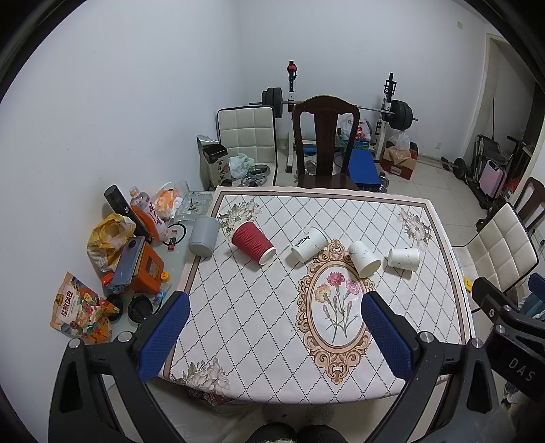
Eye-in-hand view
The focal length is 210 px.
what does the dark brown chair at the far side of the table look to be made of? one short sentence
It looks like it's made of wood.
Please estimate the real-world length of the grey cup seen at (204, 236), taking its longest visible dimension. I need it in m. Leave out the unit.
0.124
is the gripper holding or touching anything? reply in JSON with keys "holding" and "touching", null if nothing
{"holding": null, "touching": null}
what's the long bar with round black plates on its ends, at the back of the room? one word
barbell
